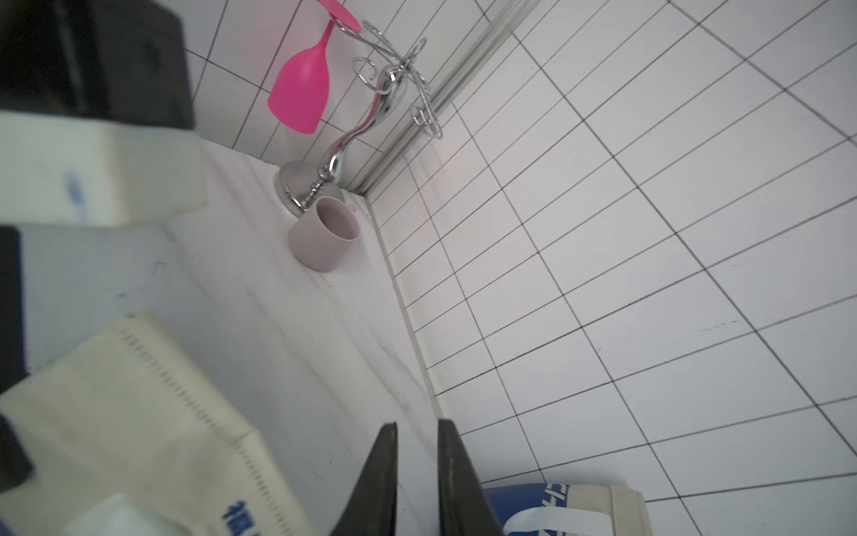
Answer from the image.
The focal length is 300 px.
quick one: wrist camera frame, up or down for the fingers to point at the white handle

Down in the wrist-cam view.

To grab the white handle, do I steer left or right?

Looks like right.

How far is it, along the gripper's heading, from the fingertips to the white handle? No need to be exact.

14 cm in the pointing direction.

